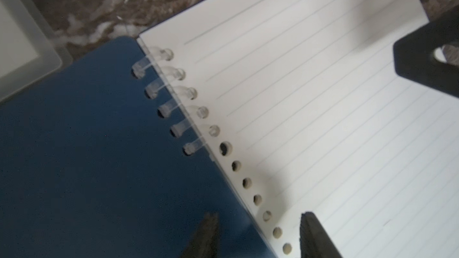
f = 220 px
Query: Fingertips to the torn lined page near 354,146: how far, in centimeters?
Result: That's about 6.7 cm.
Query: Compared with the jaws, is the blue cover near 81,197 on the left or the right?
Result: My answer: left.
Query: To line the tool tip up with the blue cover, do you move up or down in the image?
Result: Needs to go up.
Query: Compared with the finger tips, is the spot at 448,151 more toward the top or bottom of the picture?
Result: The spot at 448,151 is nearer the top of the picture than the finger tips.
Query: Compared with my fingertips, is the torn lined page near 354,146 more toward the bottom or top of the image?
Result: The torn lined page near 354,146 is nearer the top of the image than the fingertips.
